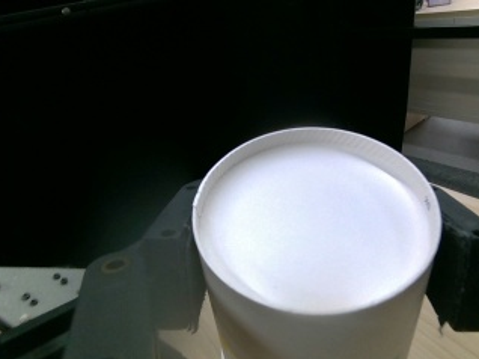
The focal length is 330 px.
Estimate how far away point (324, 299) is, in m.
0.07
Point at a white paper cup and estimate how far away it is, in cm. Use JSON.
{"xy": [317, 213], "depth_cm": 8.1}
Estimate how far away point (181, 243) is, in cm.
7.2
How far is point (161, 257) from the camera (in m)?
0.07
